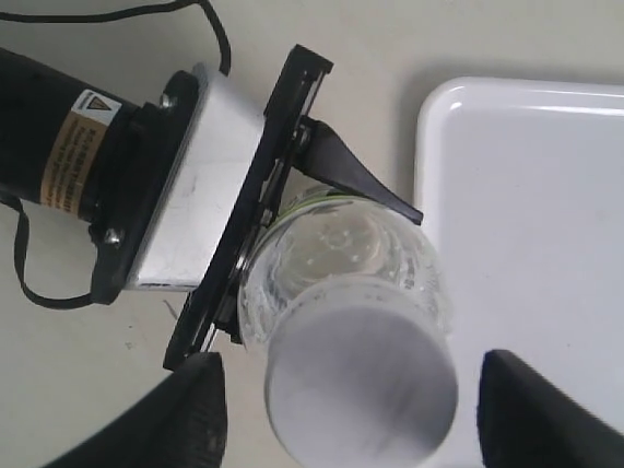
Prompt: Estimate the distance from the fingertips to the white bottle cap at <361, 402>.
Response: 1.4 cm

